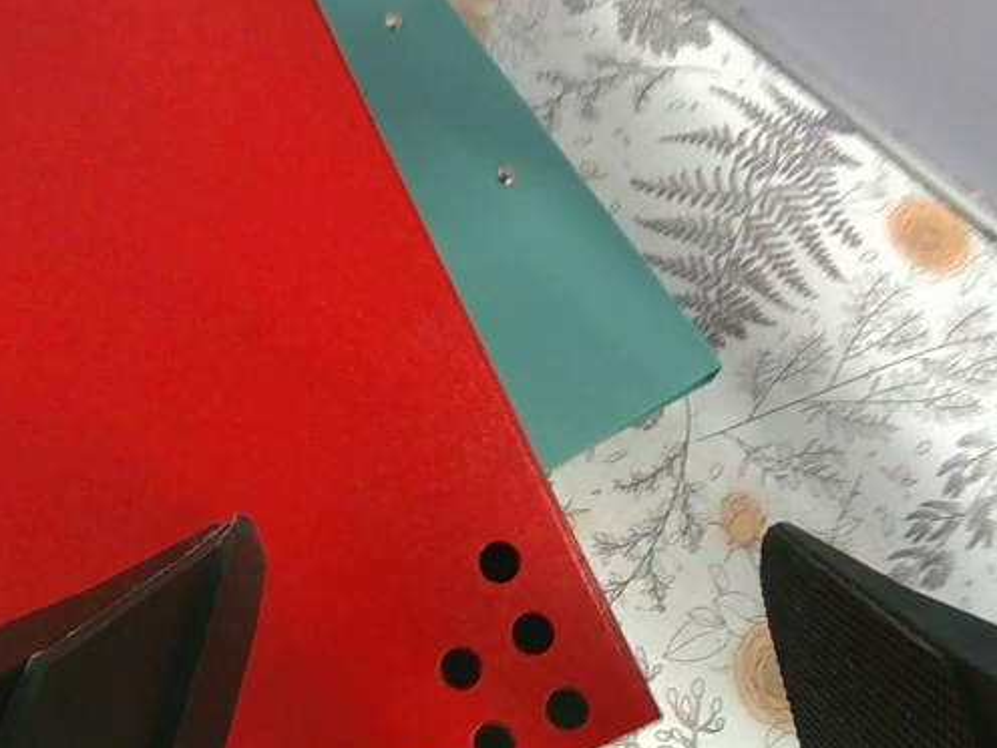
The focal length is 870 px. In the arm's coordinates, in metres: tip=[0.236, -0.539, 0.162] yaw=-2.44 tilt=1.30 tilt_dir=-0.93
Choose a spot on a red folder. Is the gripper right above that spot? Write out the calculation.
Red folder: at (67, 328)
Spot straight below the gripper: (497, 544)
Offset right in the image ≈ -0.084 m
Offset up in the image ≈ 0.041 m
Image right, in the arm's axes = (cos(yaw), sin(yaw)) = (cos(-2.44), sin(-2.44)) = (-0.764, -0.645)
Image up, in the arm's axes = (-sin(yaw), cos(yaw)) = (0.645, -0.764)
Move = offset right * image right + offset up * image up = -0.084 * (-0.764, -0.645) + 0.041 * (0.645, -0.764) = (0.091, 0.023) m
New position = tip + move = (0.236, -0.539) + (0.091, 0.023) = (0.327, -0.516) m
Distance to move = sqrt(0.091^2 + 0.023^2) = 0.094 m
Lined up (within 0.02 m)? 0.094 >= 0.02, so no
